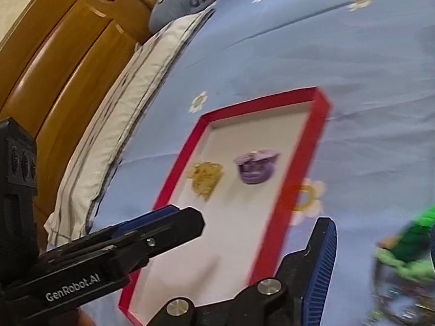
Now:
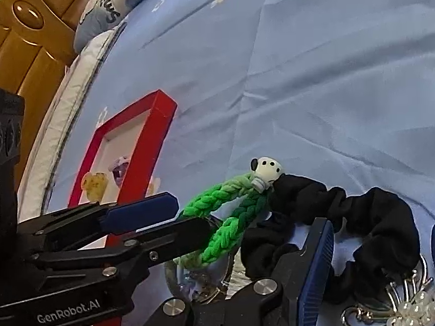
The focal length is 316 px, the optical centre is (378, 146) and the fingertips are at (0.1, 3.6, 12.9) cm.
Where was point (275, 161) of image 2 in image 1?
out of view
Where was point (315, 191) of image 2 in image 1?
out of view
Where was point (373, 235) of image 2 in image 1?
out of view
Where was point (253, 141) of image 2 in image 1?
out of view
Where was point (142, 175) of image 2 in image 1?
[299, 175]
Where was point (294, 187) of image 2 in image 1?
out of view
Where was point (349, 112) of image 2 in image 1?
out of view
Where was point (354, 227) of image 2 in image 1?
out of view
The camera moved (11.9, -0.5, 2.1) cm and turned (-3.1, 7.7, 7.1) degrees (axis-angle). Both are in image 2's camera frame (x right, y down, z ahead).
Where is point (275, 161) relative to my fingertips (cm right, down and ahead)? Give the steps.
In image 1: out of view, so can't triangulate
Depth by eye ≈ 18.0 cm
Right of the camera ≈ -6.1 cm
Down from the camera ≈ 0.9 cm
Offset = (right, down, depth) - fingertips = (-6.1, 0.9, 18.0) - (0.1, 3.6, 12.9) = (-6.2, -2.7, 5.1) cm
Between the fingers? no
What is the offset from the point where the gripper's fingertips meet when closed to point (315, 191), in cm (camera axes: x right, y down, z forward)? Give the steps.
In image 1: out of view, so can't triangulate
Depth by eye ≈ 14.8 cm
Right of the camera = (x - centre x) · depth / focal length = (315 - 378) · 14.8 / 316 = -3.0 cm
Down from the camera = (y - centre y) · depth / focal length = (191 - 146) · 14.8 / 316 = 2.1 cm
Offset = (right, down, depth) - fingertips = (-3.0, 2.1, 14.8) - (0.1, 3.6, 12.9) = (-3.1, -1.5, 1.9) cm
Between the fingers? no
